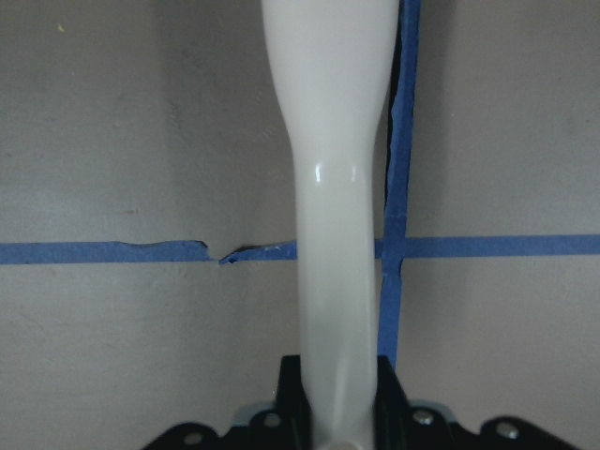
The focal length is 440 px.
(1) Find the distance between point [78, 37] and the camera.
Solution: 16.7 centimetres
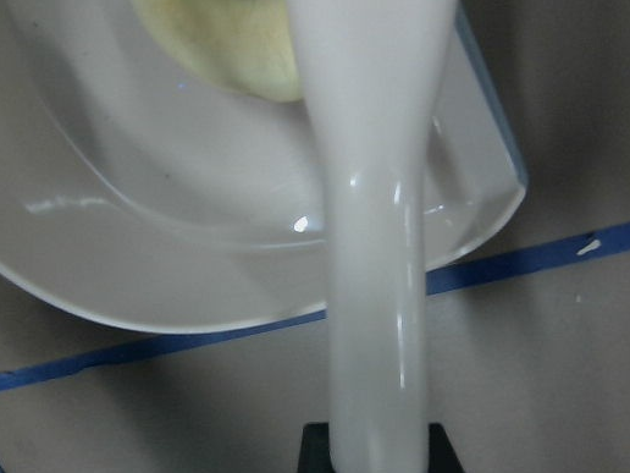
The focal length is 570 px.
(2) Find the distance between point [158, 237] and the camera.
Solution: 23.4 centimetres
